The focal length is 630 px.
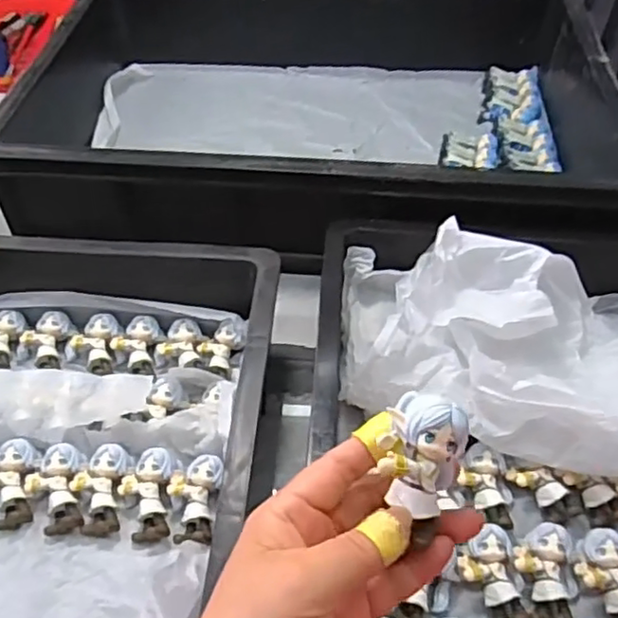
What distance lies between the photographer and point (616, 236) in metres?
0.56

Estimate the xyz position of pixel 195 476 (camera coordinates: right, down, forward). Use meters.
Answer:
(-0.078, 0.115, 0.422)

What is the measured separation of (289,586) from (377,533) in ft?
0.15

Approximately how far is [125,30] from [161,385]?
550 millimetres

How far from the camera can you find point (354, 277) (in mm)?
529

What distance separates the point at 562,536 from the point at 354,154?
1.571 ft

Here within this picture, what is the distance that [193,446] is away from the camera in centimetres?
44.9

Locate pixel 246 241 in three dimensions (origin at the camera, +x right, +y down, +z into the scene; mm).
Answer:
(-55, -57, 550)

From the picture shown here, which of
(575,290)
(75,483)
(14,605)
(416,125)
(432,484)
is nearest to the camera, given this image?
(432,484)

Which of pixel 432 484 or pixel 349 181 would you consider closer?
pixel 432 484

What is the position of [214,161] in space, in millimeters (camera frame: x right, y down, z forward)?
(-80, -121, 533)

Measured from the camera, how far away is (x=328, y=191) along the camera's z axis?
1.747 feet

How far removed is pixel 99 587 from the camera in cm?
38.4

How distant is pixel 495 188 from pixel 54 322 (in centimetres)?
38.3

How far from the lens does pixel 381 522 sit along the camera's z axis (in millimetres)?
252

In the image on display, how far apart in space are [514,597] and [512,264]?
0.768 ft

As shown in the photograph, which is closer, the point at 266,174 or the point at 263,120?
the point at 266,174

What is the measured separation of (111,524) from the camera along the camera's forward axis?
41.1 centimetres

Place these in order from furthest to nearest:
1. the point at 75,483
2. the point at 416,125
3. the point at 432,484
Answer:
1. the point at 416,125
2. the point at 75,483
3. the point at 432,484

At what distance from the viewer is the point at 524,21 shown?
0.79 meters

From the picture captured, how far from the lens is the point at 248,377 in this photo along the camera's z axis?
1.336 feet

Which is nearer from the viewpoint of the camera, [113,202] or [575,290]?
[575,290]

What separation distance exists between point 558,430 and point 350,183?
0.25 meters
